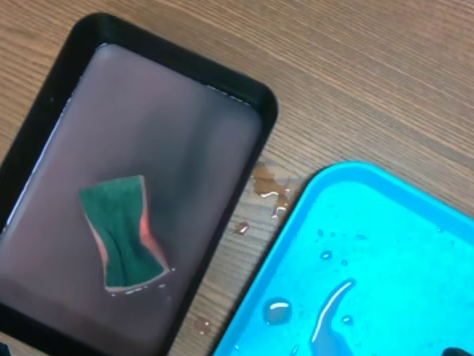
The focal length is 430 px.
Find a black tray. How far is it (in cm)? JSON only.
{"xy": [99, 31], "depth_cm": 38.1}
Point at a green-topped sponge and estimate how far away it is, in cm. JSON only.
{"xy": [113, 200], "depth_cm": 35.6}
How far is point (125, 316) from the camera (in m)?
0.376
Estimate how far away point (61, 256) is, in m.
0.380
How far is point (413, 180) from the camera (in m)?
0.395
